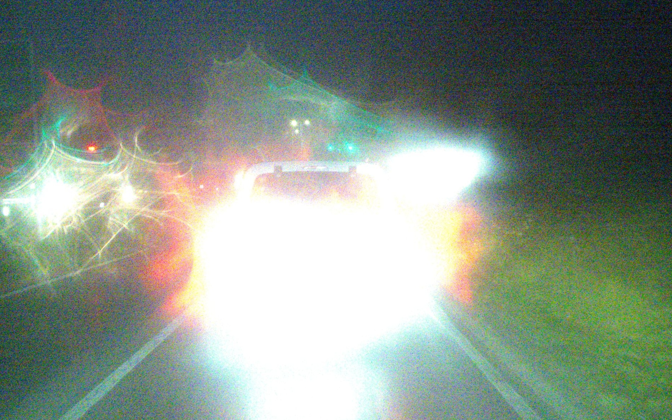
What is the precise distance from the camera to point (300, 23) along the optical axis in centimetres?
1118

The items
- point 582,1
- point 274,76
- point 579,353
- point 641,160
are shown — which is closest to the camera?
point 579,353

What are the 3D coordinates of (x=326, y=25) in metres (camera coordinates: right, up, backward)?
(-0.09, 1.67, -11.23)

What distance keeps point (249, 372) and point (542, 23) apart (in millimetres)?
30930

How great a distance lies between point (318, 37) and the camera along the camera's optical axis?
438 inches

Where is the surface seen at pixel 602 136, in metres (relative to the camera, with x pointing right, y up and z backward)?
(4.86, 1.32, -22.52)

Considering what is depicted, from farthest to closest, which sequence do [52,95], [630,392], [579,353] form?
[52,95], [579,353], [630,392]

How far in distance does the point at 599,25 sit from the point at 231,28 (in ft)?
95.0

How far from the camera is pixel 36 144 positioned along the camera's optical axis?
30.6 m

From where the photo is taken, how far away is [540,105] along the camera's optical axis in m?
33.7

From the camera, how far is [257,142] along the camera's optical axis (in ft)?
36.8

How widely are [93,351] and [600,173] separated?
455 inches

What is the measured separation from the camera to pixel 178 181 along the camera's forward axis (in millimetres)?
11087

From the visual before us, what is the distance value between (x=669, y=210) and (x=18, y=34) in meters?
18.0

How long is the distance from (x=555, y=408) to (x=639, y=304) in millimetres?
3702

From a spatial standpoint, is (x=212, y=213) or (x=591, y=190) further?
(x=591, y=190)

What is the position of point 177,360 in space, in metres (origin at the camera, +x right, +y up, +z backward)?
(-1.41, -1.34, -11.00)

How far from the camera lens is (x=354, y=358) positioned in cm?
1117

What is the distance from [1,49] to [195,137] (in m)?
20.7

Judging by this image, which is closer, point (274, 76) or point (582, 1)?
point (274, 76)

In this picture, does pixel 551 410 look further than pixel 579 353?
No

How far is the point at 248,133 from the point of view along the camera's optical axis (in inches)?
442

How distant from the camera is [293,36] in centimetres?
1119
